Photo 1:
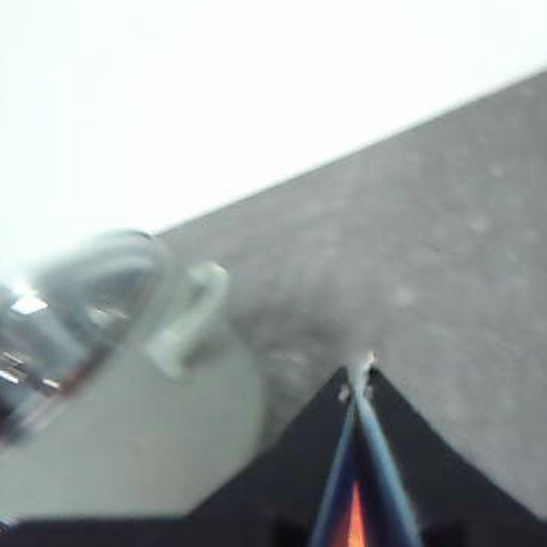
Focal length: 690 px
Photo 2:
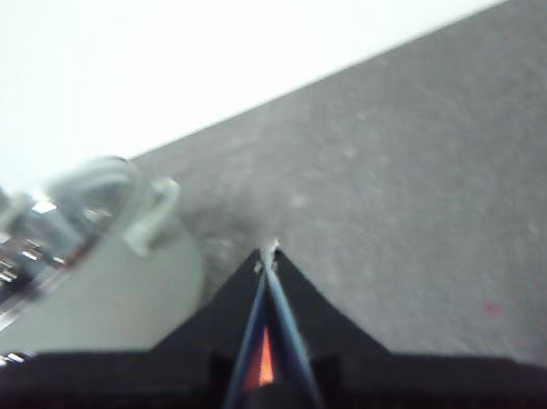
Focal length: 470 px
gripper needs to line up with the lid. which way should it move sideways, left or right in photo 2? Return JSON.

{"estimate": "left"}

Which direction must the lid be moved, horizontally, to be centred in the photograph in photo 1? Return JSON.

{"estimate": "right"}

